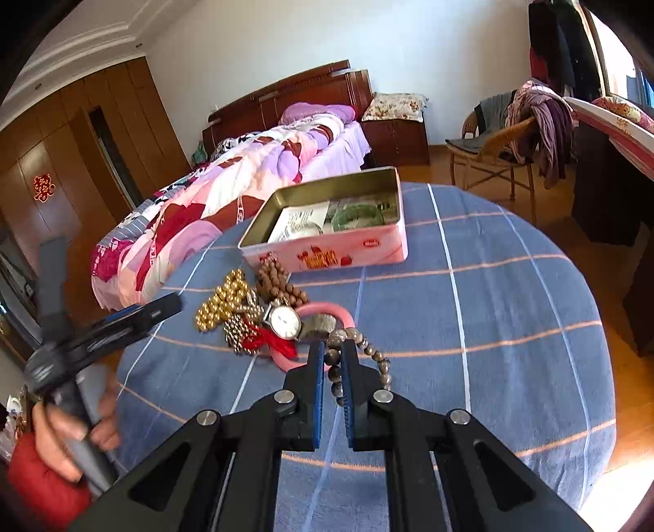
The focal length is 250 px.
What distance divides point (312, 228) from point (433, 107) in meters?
2.216

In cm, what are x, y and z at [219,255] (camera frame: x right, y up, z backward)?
(-17.6, 4.1, -37.4)

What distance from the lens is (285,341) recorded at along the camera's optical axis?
21.1cm

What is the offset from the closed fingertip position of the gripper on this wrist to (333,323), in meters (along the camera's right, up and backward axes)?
(0.002, 0.001, -0.079)

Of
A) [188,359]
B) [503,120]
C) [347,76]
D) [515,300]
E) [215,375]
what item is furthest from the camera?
[347,76]

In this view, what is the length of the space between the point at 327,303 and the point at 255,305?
0.081 metres

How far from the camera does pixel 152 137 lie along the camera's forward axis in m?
2.311

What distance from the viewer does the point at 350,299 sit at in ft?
0.798

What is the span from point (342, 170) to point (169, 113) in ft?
10.124

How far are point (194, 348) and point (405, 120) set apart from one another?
6.708 ft

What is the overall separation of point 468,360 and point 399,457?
0.471 feet

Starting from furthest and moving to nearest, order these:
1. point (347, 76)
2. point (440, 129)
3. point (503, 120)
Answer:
point (440, 129), point (347, 76), point (503, 120)

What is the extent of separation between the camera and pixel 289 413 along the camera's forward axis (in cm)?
6.7

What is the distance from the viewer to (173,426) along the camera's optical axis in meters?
0.177

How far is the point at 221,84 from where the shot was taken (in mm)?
2021

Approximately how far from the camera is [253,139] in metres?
1.568

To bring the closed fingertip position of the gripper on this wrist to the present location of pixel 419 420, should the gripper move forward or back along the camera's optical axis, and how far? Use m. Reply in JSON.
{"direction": "back", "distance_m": 0.070}

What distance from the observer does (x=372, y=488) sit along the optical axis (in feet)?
0.377

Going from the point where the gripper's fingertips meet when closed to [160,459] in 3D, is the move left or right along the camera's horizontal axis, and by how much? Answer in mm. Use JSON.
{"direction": "left", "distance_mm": 43}

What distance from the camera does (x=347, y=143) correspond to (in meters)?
1.515

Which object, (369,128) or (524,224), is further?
(369,128)

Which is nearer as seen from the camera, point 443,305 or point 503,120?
point 443,305

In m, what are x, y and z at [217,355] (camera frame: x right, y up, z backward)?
(-0.117, -0.076, -0.236)

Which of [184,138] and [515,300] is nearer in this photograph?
[515,300]

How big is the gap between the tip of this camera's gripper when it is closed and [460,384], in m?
0.099

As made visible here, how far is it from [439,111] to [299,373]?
245.3cm

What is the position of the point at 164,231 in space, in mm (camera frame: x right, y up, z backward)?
(-632, 190, -799)
